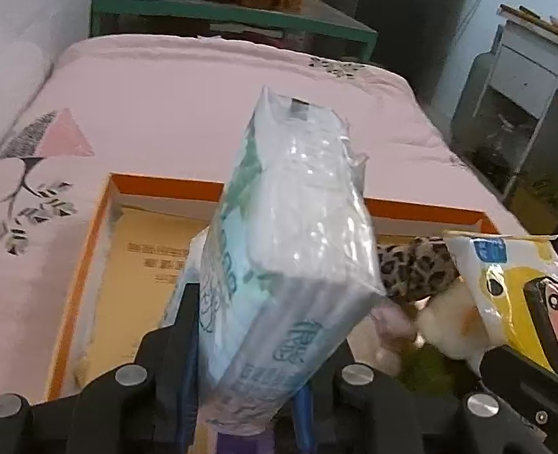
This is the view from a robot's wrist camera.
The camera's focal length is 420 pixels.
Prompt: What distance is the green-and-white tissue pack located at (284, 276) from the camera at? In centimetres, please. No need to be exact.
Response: The green-and-white tissue pack located at (284, 276) sits about 6 centimeters away.

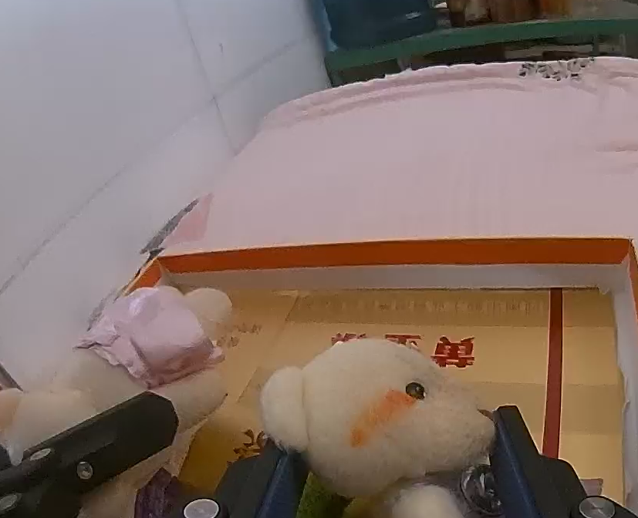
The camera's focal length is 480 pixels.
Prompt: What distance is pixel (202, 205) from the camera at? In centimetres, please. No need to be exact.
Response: Pixel (202, 205) sits about 48 centimeters away.

